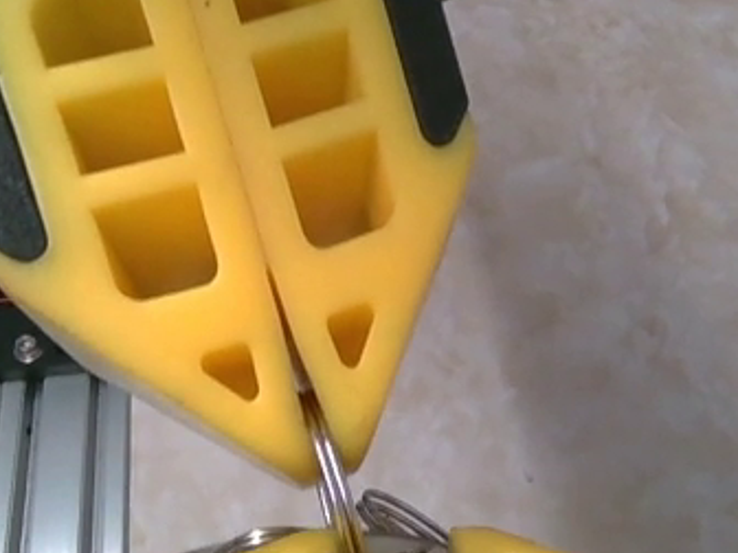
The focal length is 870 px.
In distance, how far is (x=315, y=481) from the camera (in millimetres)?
91

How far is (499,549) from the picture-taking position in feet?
0.276

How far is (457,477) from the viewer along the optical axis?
0.389 meters

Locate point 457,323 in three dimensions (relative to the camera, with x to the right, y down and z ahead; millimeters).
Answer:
(45, 24, 440)

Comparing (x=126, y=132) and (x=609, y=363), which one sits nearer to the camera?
(x=126, y=132)

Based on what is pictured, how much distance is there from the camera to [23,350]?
1.375 feet

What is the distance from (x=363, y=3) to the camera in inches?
3.48

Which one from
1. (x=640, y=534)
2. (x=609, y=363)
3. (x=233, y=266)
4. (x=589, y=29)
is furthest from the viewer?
(x=589, y=29)

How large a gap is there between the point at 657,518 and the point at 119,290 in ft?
1.129

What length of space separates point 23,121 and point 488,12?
56.9 centimetres

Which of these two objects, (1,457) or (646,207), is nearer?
(1,457)

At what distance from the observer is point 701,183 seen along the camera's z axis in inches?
19.92

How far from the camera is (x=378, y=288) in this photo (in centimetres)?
8.9

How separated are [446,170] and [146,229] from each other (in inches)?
1.24

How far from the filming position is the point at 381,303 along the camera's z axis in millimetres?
89

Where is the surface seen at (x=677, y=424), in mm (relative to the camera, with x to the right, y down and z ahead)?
(146, 70, 405)

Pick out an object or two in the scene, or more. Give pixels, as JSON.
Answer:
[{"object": "thin metal keyring", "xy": [330, 466]}]
